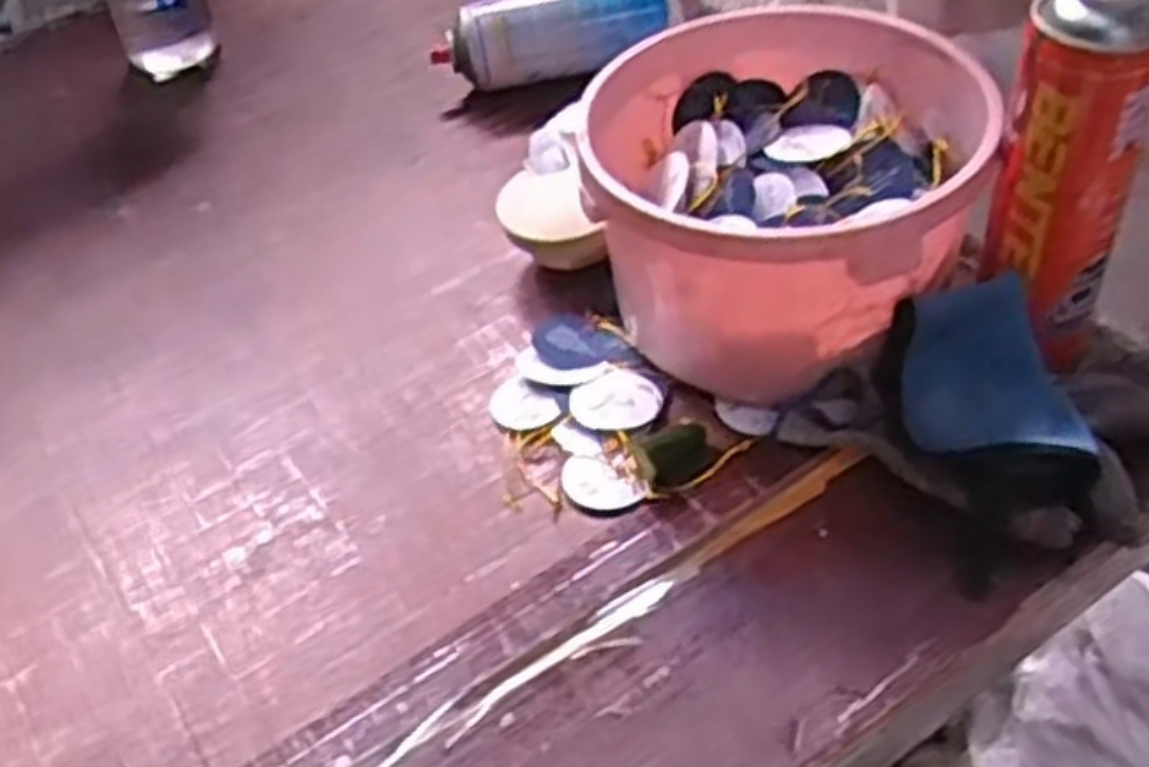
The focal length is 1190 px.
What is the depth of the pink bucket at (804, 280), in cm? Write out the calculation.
Opposite edges: (579, 171), (996, 171)
Actual size ~ 24.2 cm
Apparent size = 996 - 579 = 417 px
Depth = focal length * actual size / apparent size = 1190 * 24.2 / 417 = 69.1 cm
